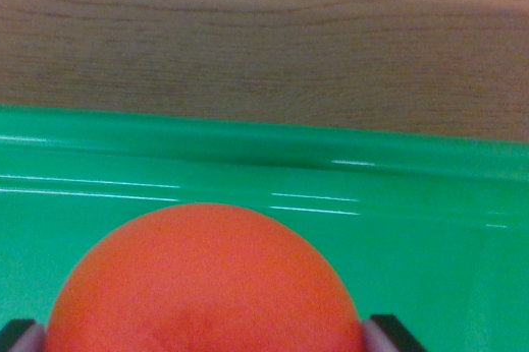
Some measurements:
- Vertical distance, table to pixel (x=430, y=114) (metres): 0.000
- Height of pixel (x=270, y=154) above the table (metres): 0.130
